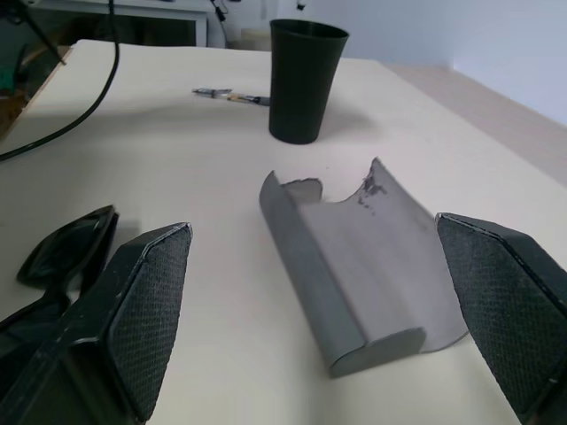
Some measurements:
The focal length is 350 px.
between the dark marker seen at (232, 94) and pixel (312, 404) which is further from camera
The dark marker seen at (232, 94)
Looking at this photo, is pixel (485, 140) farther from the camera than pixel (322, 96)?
Yes
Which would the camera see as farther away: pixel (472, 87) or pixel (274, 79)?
Pixel (472, 87)
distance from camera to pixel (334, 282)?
20.6 centimetres
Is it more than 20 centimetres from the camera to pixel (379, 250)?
Yes
